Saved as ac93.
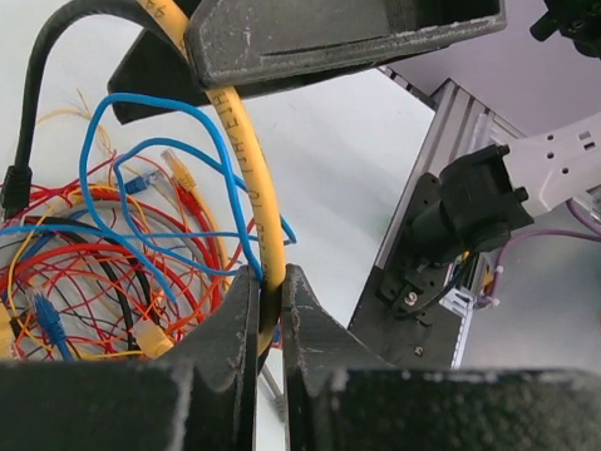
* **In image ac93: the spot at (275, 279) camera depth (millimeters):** 125
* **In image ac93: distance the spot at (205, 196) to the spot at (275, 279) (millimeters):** 373
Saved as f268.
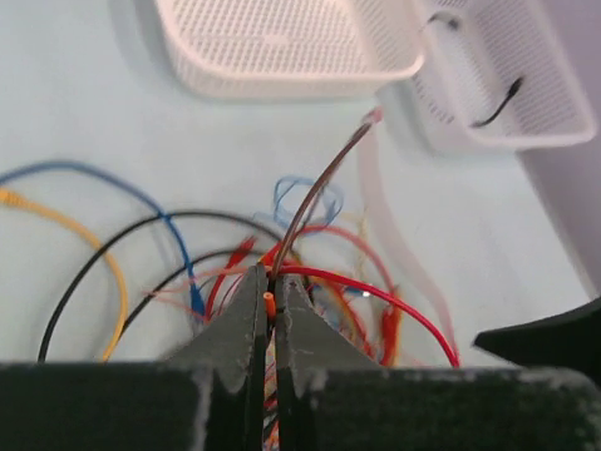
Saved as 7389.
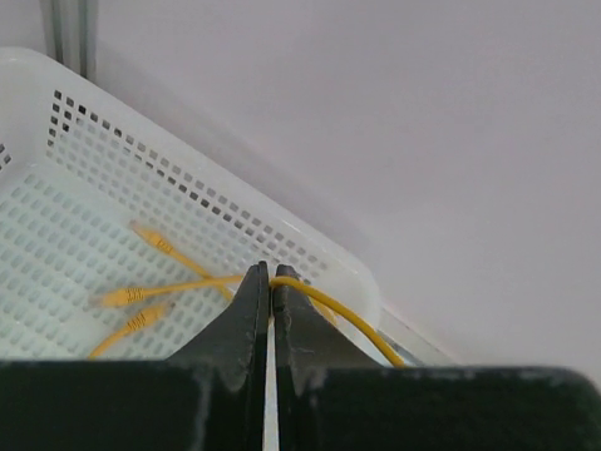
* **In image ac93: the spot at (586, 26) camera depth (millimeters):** 229
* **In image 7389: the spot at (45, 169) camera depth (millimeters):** 410
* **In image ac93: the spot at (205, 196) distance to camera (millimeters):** 485
